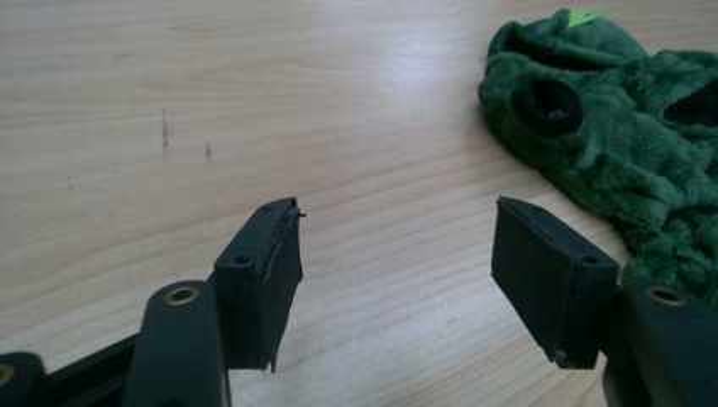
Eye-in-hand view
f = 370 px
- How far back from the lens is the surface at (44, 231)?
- about 16 cm
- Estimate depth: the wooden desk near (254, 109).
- about 22 cm
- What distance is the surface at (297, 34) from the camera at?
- about 26 cm
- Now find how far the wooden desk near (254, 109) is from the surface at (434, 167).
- about 11 cm
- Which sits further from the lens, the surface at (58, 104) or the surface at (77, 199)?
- the surface at (58, 104)
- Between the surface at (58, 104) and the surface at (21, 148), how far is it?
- about 3 cm
